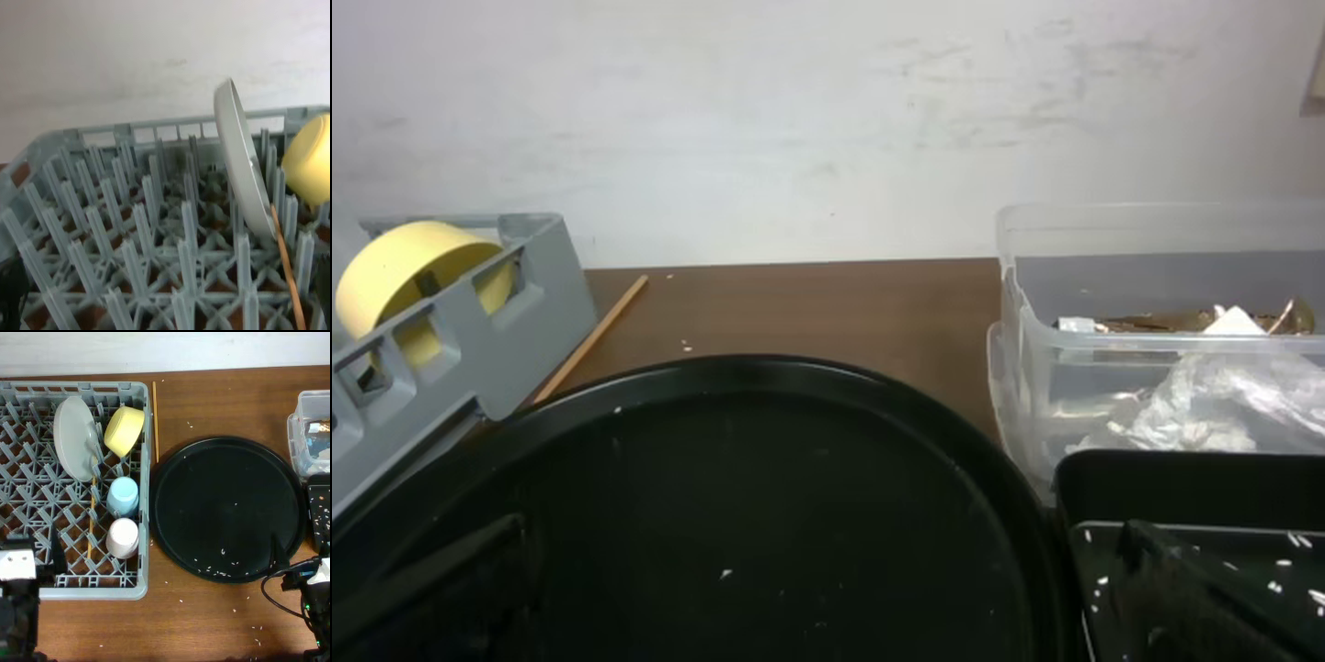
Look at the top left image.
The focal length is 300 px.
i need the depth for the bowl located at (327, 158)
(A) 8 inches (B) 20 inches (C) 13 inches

C

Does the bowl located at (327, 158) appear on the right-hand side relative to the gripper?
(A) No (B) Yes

B

